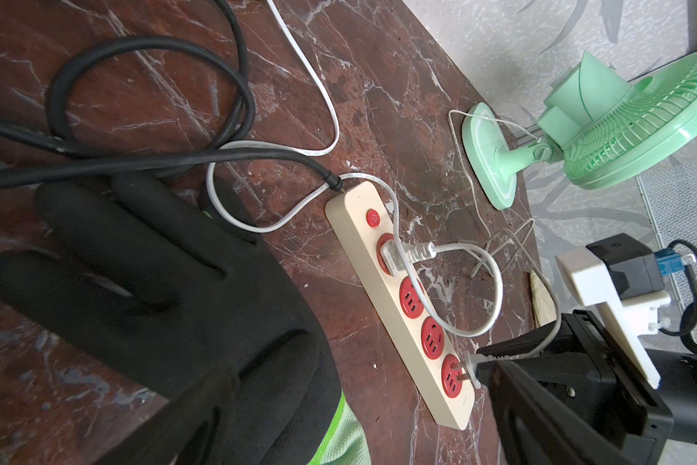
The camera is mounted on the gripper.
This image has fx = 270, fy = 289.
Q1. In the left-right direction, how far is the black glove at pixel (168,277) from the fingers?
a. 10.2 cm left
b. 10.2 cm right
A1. a.

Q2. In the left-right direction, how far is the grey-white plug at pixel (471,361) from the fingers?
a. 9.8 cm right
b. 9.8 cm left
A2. a.

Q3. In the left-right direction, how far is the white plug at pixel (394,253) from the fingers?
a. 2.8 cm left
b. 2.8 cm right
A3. b.

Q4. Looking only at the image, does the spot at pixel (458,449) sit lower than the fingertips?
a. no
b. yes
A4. b.

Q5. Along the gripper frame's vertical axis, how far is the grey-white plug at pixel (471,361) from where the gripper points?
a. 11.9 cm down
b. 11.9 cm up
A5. a.

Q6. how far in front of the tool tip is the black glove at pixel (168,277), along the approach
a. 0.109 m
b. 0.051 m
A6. b.

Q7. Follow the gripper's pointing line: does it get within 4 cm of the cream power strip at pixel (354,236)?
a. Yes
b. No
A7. a.

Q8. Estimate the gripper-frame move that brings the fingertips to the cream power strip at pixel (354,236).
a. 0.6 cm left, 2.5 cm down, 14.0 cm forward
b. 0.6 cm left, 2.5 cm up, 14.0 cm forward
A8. a.

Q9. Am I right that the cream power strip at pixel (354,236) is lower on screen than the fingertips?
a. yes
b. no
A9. b.

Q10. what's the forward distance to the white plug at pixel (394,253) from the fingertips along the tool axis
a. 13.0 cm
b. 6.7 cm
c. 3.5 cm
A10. a.

